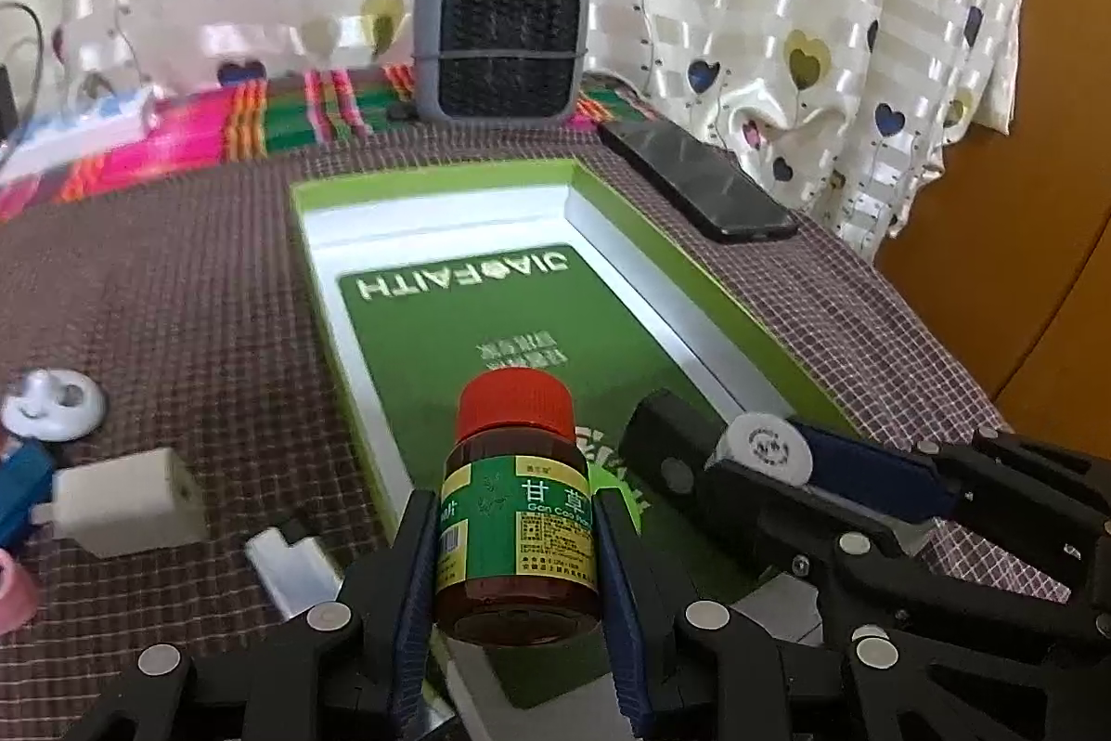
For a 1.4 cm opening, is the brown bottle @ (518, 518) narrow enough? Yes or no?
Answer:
No.
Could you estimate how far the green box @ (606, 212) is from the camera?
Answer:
26.6 cm.
